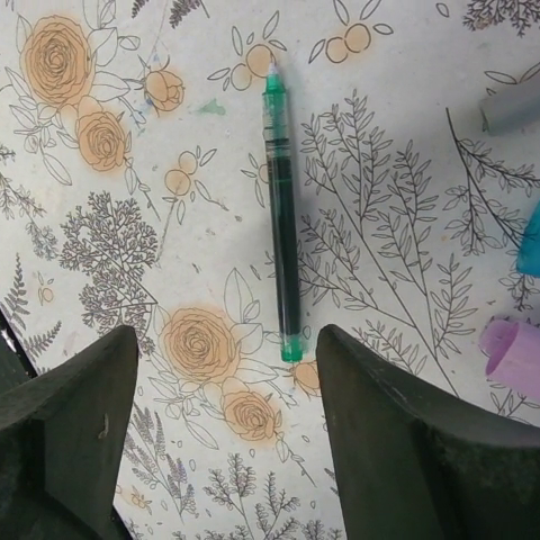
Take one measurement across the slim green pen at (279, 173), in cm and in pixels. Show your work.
Real size: about 12.1 cm
Edges: (271, 63), (295, 361)
Size in the image = sqrt((295 - 271)^2 + (361 - 63)^2) = 299 px
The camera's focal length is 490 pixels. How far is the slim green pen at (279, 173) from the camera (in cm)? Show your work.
Distance = focal length * real size / size in the image = 490 * 12.1 / 299 = 19.8 cm
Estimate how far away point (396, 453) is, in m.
0.08
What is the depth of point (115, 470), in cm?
12.1
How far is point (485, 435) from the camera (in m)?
0.07
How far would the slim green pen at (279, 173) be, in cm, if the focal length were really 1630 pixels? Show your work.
Distance = focal length * real size / size in the image = 1630 * 12.1 / 299 = 66.0 cm
